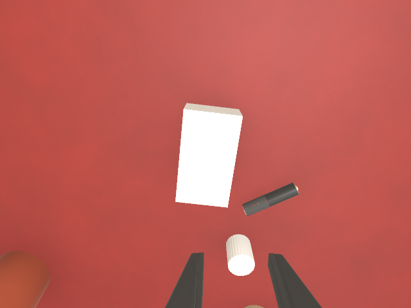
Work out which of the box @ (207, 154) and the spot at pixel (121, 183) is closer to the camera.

The box @ (207, 154).

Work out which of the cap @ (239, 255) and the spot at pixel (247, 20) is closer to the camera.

The spot at pixel (247, 20).

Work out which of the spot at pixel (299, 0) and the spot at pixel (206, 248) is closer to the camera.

The spot at pixel (299, 0).

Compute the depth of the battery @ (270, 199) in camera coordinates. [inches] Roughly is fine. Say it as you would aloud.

Eight inches.

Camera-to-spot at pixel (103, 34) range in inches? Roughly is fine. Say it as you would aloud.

Seven inches.

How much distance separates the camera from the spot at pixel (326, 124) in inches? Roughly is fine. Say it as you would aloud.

Eight inches.

